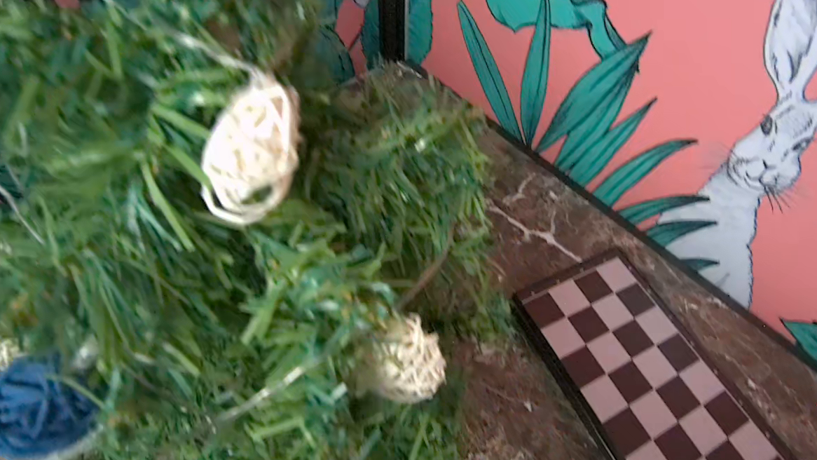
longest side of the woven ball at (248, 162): 3.6 centimetres
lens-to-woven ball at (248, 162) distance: 11.9 centimetres
